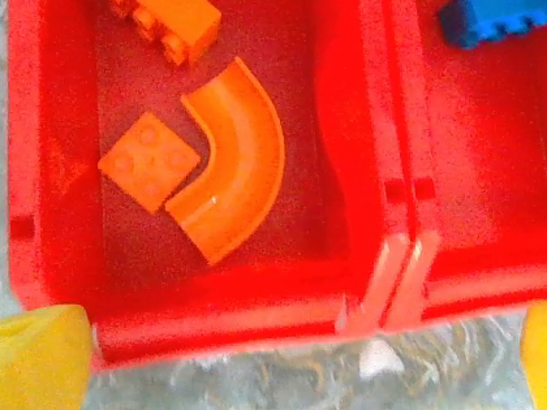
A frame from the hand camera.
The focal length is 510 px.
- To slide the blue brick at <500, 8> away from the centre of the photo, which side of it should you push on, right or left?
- left
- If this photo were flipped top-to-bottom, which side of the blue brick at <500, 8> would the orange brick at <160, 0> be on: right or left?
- left
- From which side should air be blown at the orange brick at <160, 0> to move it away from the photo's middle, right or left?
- right
